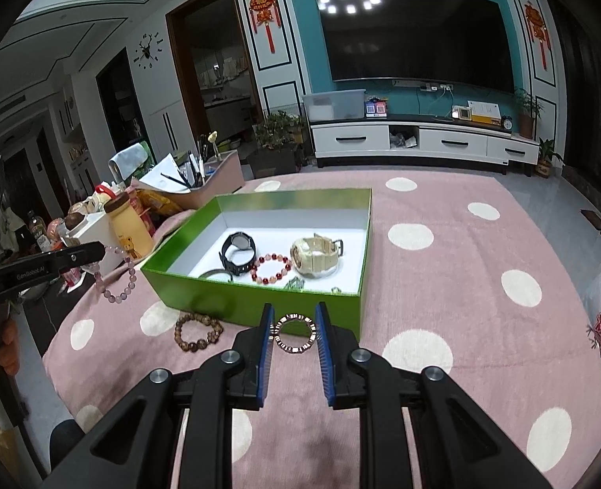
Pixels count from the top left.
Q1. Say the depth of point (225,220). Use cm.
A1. About 44.9 centimetres.

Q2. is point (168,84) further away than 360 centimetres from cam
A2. no

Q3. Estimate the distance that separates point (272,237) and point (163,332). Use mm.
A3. Estimated: 231 millimetres.

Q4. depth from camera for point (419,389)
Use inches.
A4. 2.4 inches or so.

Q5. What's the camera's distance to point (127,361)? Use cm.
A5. Approximately 23.2 centimetres.

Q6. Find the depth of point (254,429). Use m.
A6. That's 0.165 metres.

